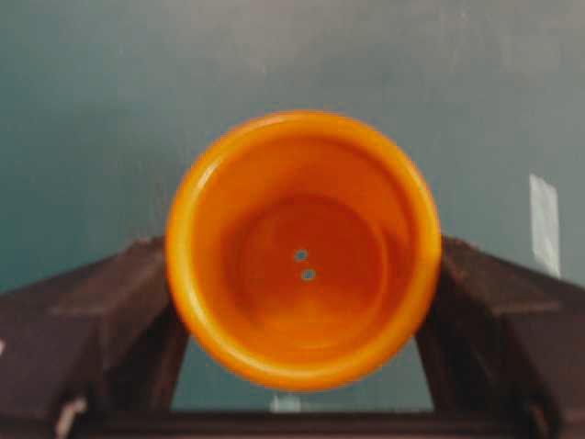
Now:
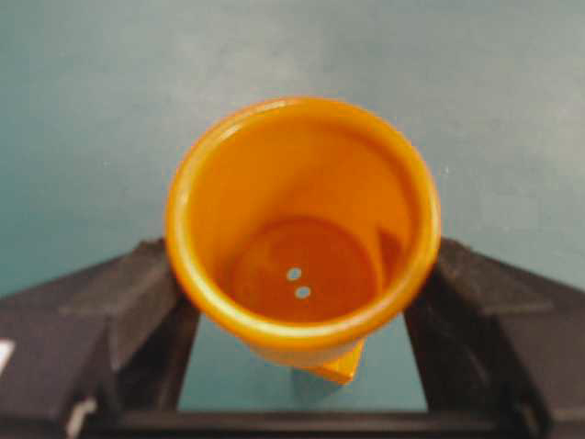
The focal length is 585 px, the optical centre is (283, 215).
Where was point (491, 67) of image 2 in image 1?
out of view
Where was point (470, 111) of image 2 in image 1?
out of view
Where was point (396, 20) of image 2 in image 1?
out of view
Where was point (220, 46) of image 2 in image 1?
out of view
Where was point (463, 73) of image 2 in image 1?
out of view
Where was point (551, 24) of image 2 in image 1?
out of view
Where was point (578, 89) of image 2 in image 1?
out of view
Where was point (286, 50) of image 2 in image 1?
out of view
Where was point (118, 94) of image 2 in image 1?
out of view
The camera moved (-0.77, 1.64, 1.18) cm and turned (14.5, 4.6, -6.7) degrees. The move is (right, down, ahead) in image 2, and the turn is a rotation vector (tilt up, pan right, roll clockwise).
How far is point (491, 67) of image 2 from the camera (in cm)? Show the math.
Same point in image 1: out of view, so can't triangulate
Estimated depth ~ 31.4 cm
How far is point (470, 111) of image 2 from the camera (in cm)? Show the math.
Same point in image 1: out of view, so can't triangulate
Estimated depth ~ 30.3 cm
